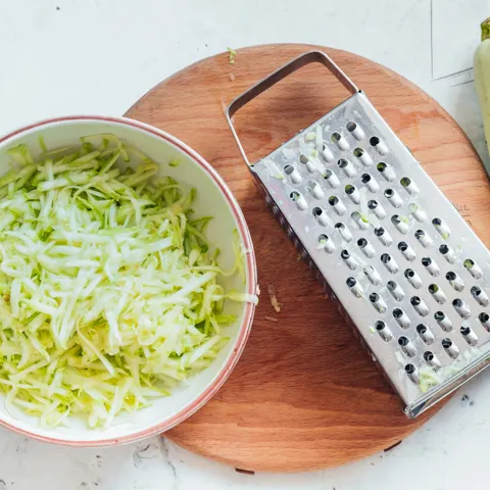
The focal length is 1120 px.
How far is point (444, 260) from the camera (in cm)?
68.2
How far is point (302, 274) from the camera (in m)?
0.71
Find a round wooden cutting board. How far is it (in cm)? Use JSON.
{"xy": [306, 335], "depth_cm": 70.8}
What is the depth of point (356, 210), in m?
0.69
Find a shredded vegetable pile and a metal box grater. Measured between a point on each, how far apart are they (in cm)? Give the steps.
Shredded vegetable pile: at (87, 285), depth ≈ 63.6 cm
Metal box grater: at (388, 247), depth ≈ 68.4 cm
Difference across the image ≈ 17.5 cm
Depth difference = 68.4 - 63.6 = 4.8 cm
Total distance = sqrt(difference across the image^2 + depth difference^2) = sqrt(17.5^2 + 4.8^2) = 18.1 cm
